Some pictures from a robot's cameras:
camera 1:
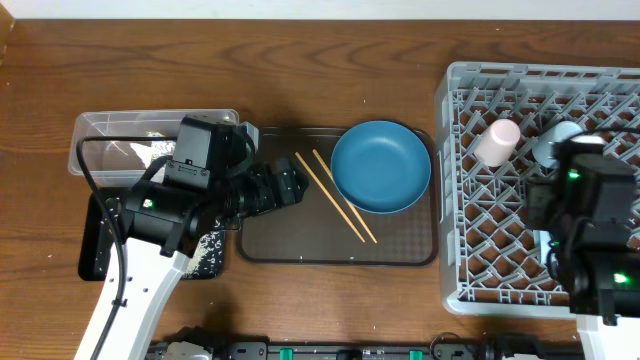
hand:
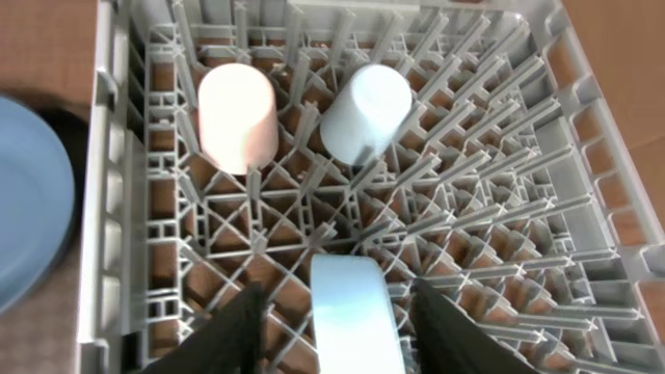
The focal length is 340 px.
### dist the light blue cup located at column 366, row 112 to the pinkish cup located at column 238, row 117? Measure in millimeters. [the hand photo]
110

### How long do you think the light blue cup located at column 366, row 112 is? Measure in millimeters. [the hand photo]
104

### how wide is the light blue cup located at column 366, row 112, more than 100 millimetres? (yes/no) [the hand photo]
No

